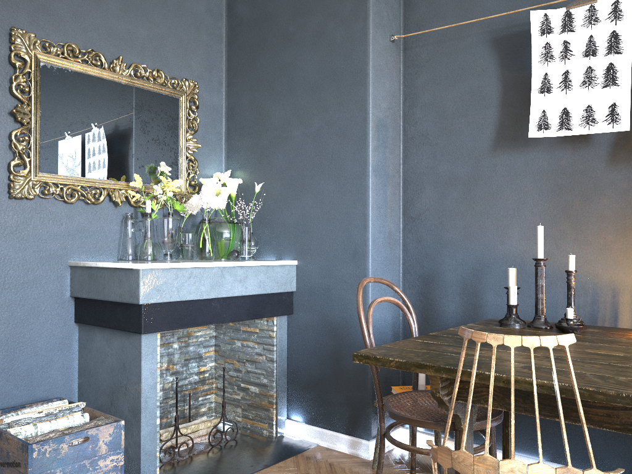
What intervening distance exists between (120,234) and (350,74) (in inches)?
57.8

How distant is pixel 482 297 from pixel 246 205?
1.47 metres

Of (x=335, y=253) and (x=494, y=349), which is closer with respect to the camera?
(x=494, y=349)

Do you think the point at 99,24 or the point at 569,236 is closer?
the point at 569,236

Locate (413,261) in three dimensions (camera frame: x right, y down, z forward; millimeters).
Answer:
(523, 84, 2923)

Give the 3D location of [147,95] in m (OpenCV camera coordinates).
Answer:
(-0.92, -0.82, 2.99)

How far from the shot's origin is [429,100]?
9.41ft

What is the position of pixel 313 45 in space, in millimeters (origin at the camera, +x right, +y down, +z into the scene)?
(-12, -1093, 2986)

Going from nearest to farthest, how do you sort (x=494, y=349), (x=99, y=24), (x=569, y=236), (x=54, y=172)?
(x=494, y=349)
(x=569, y=236)
(x=54, y=172)
(x=99, y=24)

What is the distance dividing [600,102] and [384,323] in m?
1.42

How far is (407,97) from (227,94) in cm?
116

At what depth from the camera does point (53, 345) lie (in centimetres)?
262

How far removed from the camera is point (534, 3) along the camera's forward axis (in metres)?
2.53

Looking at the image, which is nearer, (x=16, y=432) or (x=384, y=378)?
(x=16, y=432)

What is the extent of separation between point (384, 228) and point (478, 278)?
530 mm

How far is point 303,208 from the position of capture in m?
3.03

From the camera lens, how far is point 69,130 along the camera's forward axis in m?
2.66

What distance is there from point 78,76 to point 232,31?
3.57 feet

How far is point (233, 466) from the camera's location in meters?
2.58

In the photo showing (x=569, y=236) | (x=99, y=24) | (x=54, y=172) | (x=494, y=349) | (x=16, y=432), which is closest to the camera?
(x=494, y=349)

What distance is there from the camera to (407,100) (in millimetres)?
2958

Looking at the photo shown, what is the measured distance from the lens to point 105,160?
280cm

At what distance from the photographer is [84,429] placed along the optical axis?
218 cm
